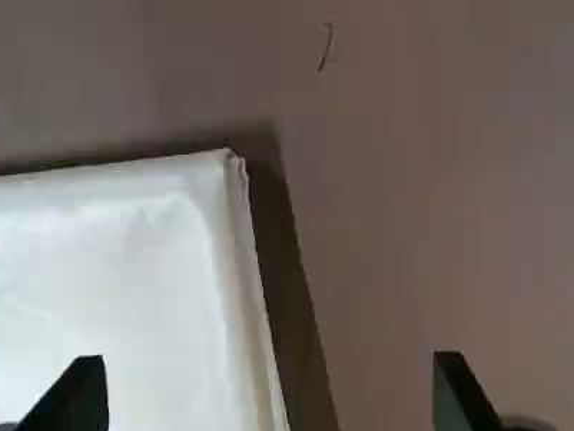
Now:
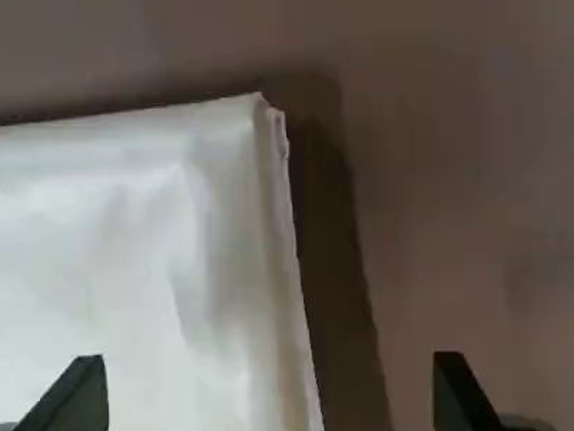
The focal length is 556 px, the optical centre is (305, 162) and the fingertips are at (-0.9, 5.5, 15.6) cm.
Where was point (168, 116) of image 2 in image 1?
[168, 163]
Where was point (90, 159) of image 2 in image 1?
[121, 190]
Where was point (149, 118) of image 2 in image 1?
[156, 164]
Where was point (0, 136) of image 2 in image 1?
[62, 175]
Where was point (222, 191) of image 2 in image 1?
[205, 213]
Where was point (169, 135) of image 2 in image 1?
[170, 175]
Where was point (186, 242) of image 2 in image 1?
[182, 252]
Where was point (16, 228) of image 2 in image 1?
[69, 238]
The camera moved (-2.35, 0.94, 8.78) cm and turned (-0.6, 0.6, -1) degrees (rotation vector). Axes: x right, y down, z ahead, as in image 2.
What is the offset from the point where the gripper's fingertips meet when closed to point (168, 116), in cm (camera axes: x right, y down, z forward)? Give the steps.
Match in image 1: (168, 163)
Lens distortion: small
Corrected for the turn = (168, 163) rotated by (0.6, -0.6, 1) degrees = (162, 155)
Shift in y = 155 − 116 = 39 px
Pixels from centre = 155 − 162 = -7 px
Depth = (focal length × move down − pixels from centre × move ahead) / shift = (556 × 0.94 − (-7) × 8.78) / 39 = (522.64 − (-61.46)) / 39 = 584.1 / 39 = 15.0 cm
Right of the camera = (x − centre x) × depth / focal length = (168 − 305) × 15.0 / 556 = -3.7 cm
Down from the camera = (y − centre y) × depth / focal length = (116 − 162) × 15.0 / 556 = -1.2 cm
From the fingertips = (right, down, depth) − fingertips = (-3.7, -1.2, 15.0) − (-0.9, 5.5, 15.6) = (-2.8, -6.7, -0.6) cm
Between the fingers? no
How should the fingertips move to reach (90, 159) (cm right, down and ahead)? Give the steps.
Match in image 1: (121, 190)
Lens distortion: small
Corrected for the turn = (121, 190) rotated by (0.6, -0.6, 1) degrees = (114, 181)
Shift in x = 114 − 90 = 24 px
Pixels from centre = 114 − 305 = -191 px
Depth = (focal length × move right − pixels from centre × move ahead) / shift = (556 × (-2.35) − (-191) × 8.78) / 24 = (-1306.6 − (-1676.98)) / 24 = 370.38 / 24 = 15.4 cm
Right of the camera = (x − centre x) × depth / focal length = (90 − 305) × 15.4 / 556 = -6.0 cm
Down from the camera = (y − centre y) × depth / focal length = (159 − 162) × 15.4 / 556 = -0.1 cm
From the fingertips = (right, down, depth) − fingertips = (-6.0, -0.1, 15.4) − (-0.9, 5.5, 15.6) = (-5.1, -5.6, -0.2) cm
Between the fingers? no
